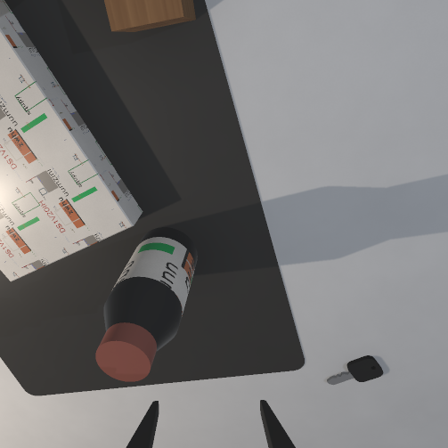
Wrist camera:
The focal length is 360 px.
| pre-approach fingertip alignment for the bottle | 3.5 cm to the left; 2.9 cm up. |
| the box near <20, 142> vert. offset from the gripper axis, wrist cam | 12.3 cm up. |
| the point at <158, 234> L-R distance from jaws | 3.6 cm to the left. |
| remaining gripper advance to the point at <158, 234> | 10.9 cm. |
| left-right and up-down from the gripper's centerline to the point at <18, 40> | 11.3 cm to the left; 18.1 cm up. |
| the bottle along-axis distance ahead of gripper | 4.6 cm. |
